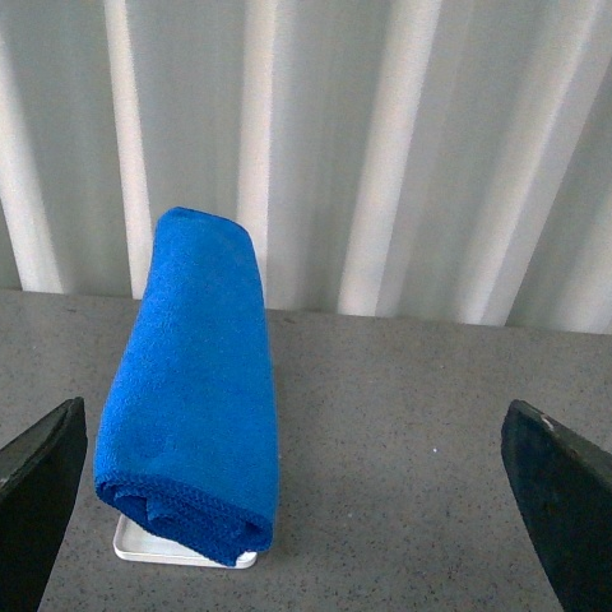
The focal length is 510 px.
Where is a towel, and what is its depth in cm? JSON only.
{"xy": [195, 384], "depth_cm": 31.4}
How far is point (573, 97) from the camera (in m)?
0.513
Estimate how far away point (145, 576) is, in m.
0.354
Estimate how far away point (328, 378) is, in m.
0.559
